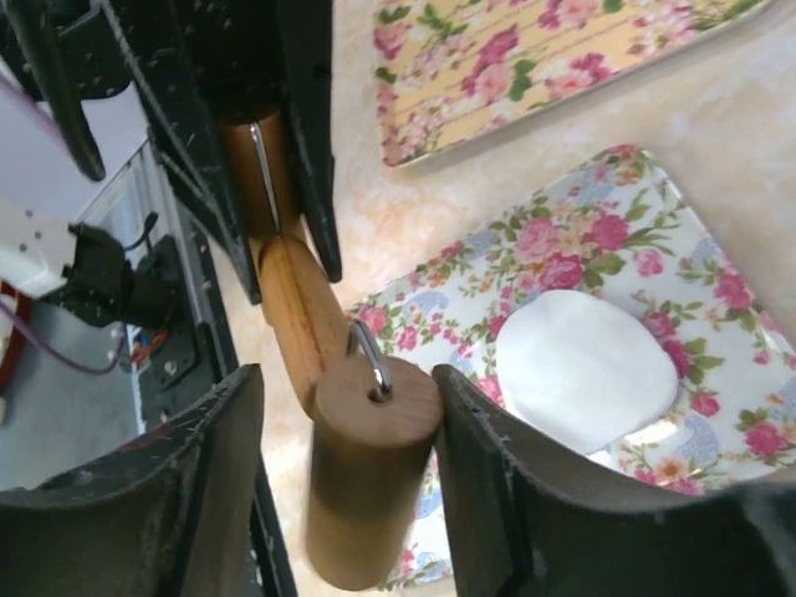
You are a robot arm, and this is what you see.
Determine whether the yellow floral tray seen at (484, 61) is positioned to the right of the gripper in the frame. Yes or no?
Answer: Yes.
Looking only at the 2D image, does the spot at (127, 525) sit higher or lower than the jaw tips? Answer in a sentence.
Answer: The spot at (127, 525) is lower in the 2D image.
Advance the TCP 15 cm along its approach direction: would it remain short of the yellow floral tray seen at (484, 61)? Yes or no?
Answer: Yes.
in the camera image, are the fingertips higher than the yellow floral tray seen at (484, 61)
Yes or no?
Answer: No.
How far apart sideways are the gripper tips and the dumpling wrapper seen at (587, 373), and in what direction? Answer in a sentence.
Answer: Lining my fingers up with the dumpling wrapper seen at (587, 373) takes a sideways move of 14.3 cm to the right.
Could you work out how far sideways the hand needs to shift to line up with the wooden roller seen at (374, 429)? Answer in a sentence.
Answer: The lateral offset of the wooden roller seen at (374, 429) from the gripper fingertips is 0.7 cm to the right.
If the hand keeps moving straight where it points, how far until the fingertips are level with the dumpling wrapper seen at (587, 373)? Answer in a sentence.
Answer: Moving straight along its axis, the tool tip reaches the level of the dumpling wrapper seen at (587, 373) after 9.9 cm.
